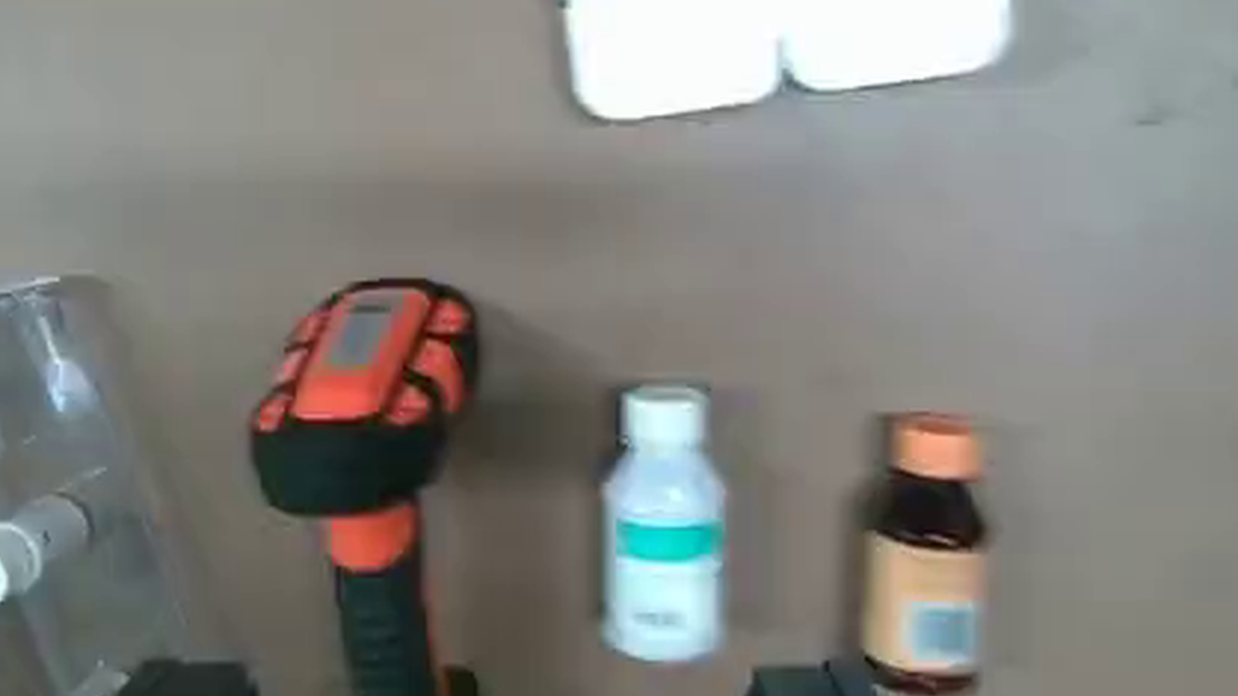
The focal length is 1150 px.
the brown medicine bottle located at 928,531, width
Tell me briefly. Close to 4.2 cm.
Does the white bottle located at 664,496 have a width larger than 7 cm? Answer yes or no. no
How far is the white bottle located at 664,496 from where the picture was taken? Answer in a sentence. Its depth is about 42.3 cm.
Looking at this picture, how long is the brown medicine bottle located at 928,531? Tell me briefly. Roughly 10.1 cm.
